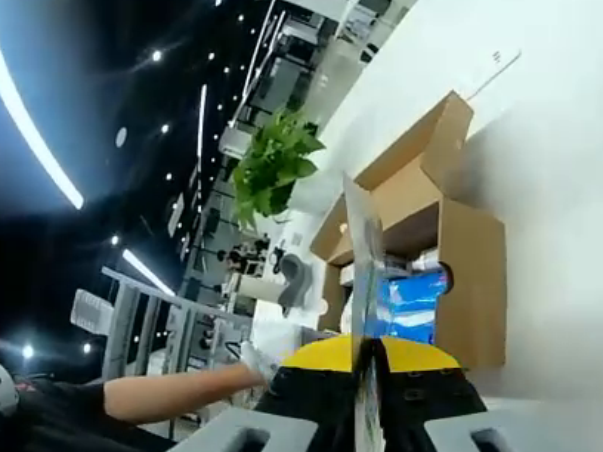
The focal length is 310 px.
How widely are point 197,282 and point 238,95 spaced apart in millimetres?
3536

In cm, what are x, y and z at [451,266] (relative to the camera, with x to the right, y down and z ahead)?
(12.4, 3.6, 23.9)

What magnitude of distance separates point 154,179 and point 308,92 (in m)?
3.173

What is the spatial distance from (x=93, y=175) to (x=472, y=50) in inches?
136.52

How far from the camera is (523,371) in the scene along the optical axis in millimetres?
200

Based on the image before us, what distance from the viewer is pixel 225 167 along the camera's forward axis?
5.490 meters

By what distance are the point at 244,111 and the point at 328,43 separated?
2040mm

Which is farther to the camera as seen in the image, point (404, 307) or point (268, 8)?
point (268, 8)

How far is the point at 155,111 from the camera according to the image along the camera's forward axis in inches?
142.92

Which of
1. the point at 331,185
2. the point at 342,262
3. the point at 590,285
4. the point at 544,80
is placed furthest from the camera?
the point at 331,185

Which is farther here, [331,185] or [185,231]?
[185,231]

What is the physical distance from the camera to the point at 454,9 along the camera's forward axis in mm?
493

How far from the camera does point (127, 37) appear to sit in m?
2.410

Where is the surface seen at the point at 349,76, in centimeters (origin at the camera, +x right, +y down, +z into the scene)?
(73.4, -248.9, 471.2)

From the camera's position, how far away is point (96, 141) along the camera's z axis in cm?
264.3

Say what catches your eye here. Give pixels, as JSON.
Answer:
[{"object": "thin upright sheet", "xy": [362, 281]}]

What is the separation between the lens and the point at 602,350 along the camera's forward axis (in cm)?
13.3

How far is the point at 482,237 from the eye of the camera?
0.850 feet
